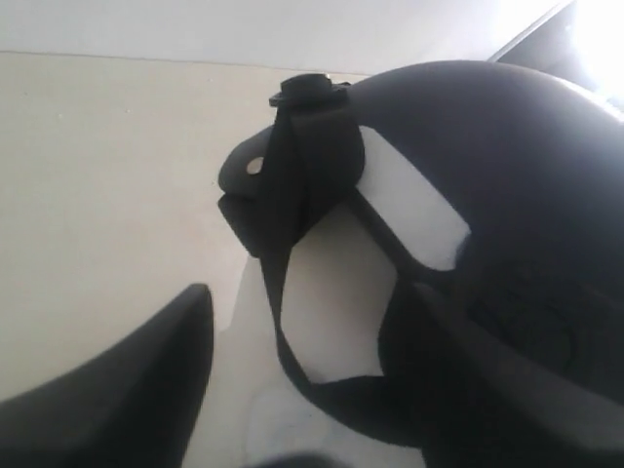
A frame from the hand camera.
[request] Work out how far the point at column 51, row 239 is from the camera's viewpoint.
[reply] 0.437 m
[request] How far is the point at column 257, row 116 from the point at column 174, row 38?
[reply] 0.184 m
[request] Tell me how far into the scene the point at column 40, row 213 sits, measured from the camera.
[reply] 0.445 m
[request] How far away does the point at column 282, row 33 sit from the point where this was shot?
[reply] 0.823 m
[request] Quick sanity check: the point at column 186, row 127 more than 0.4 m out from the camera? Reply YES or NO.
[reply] YES
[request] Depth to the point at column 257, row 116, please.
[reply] 0.809 m
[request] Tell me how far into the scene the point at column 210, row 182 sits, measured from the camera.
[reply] 0.626 m
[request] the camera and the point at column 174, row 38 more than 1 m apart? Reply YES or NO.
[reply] NO
